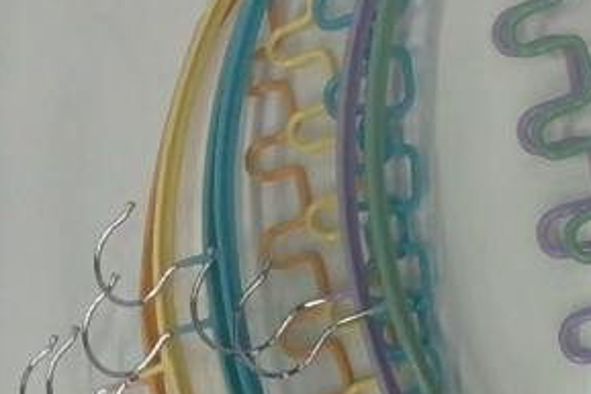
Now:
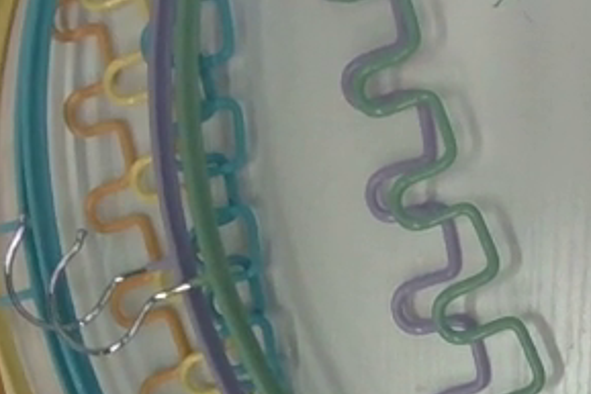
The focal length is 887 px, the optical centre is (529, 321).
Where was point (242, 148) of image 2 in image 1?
[417, 191]
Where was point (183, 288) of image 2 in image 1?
[355, 318]
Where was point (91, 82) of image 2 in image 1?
[272, 132]
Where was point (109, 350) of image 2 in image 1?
[278, 377]
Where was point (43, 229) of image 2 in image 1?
[228, 261]
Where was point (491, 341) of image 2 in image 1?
out of view
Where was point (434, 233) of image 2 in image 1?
out of view
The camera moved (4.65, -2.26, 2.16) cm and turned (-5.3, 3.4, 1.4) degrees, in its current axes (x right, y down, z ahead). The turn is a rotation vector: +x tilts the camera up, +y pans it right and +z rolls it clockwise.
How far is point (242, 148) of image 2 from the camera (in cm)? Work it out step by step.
In image 1: (417, 191)
Lens distortion: small
Without the rotation = (417, 191) rotated by (5.3, -3.4, -1.4) degrees = (356, 108)
Shift in x = 356 - 242 = 114 px
Pixels from centre = 356 - 529 = -173 px
Depth = (focal length * move right - pixels from centre * move ahead) / shift = (887 * 4.65 - (-173) * 2.16) / 114 = (4124.55 - (-373.68)) / 114 = 4498.23 / 114 = 39.5 cm
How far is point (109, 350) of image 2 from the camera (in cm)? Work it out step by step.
In image 1: (278, 377)
Lens distortion: small
Without the rotation = (278, 377) rotated by (5.3, -3.4, -1.4) degrees = (221, 302)
Shift in x = 221 - 109 = 112 px
Pixels from centre = 221 - 529 = -308 px
Depth = (focal length * move right - pixels from centre * move ahead) / shift = (887 * 4.65 - (-308) * 2.16) / 112 = (4124.55 - (-665.28)) / 112 = 4789.83 / 112 = 42.8 cm
